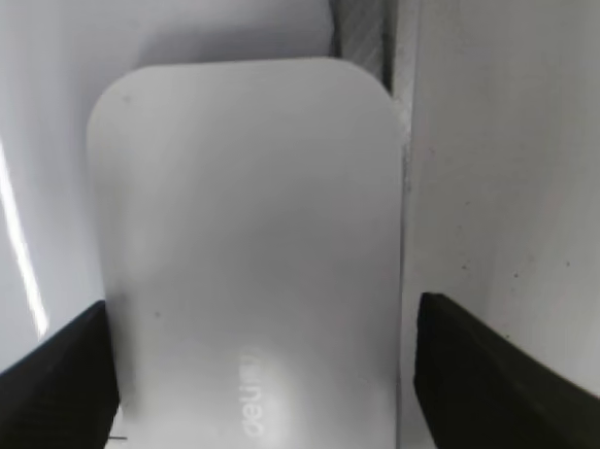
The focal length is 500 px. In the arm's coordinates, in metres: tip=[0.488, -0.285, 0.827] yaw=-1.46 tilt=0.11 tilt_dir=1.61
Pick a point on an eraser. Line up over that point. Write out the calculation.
Eraser: pixel (251, 275)
Going straight down, the gripper lands at: (267, 330)
Offset right in the image: about -0.003 m
Offset up in the image: about 0.020 m
Image right, in the arm's axes = (cos(yaw), sin(yaw)) = (cos(-1.46), sin(-1.46)) = (0.111, -0.994)
Image up, in the arm's axes = (-sin(yaw), cos(yaw)) = (0.994, 0.111)
Move = offset right * image right + offset up * image up = -0.003 * (0.111, -0.994) + 0.020 * (0.994, 0.111) = (0.020, 0.005) m
Goal = tip + move = (0.488, -0.285) + (0.020, 0.005) = (0.508, -0.280) m
Length of the move = sqrt(0.020^2 + 0.005^2) = 0.021 m
Lined up before moving (within 0.02 m)? 0.021 >= 0.02, so no
